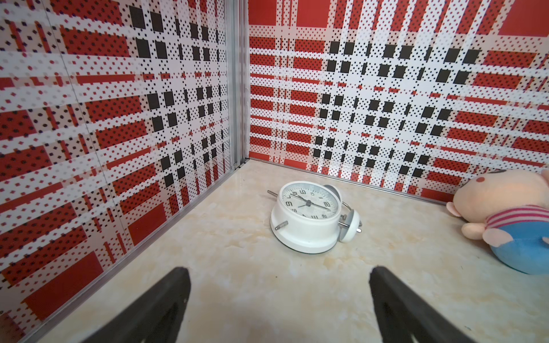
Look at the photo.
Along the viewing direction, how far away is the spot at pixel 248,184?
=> 427 mm
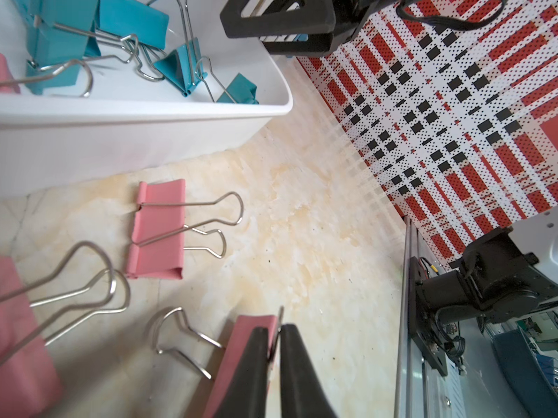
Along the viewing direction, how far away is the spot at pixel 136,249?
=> 113 mm
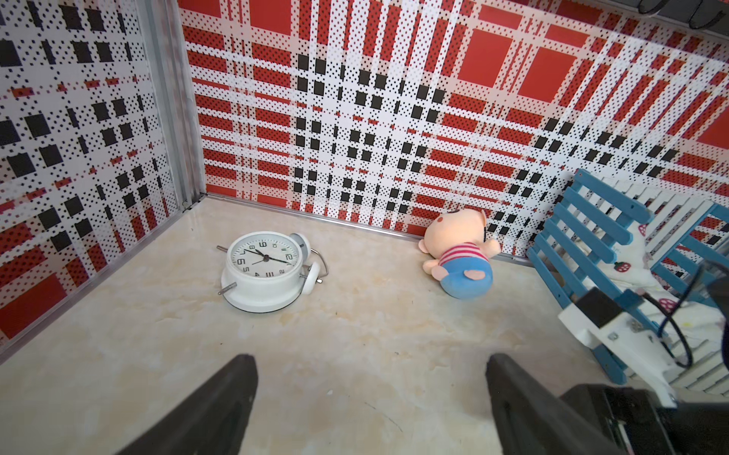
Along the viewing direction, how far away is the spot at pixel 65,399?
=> 238 mm
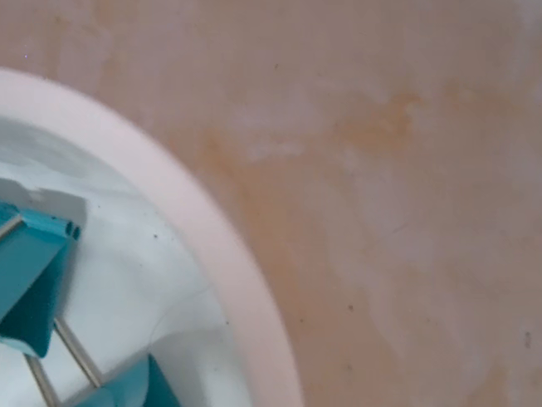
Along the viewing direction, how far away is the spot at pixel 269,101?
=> 142 mm
